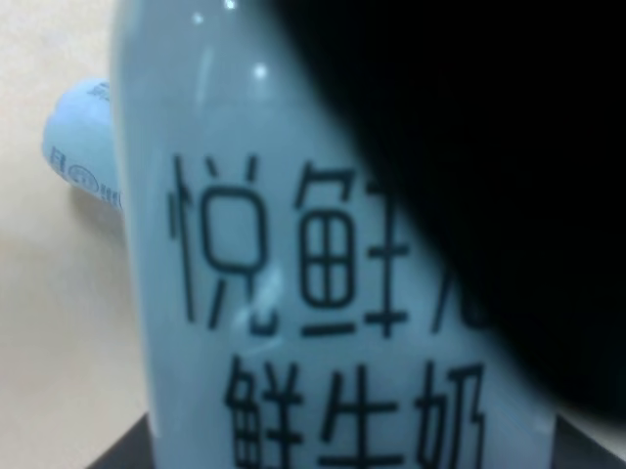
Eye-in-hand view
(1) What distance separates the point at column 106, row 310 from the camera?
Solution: Looks like 28.5 centimetres.
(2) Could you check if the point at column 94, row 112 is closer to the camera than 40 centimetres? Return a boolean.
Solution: True
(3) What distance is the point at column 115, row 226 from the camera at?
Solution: I'd estimate 29.3 centimetres.
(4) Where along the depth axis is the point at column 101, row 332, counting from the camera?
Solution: It's roughly 28.2 centimetres from the lens.
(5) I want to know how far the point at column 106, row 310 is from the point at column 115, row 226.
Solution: Looks like 4.1 centimetres.
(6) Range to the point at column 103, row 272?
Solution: Its depth is about 28.8 centimetres.
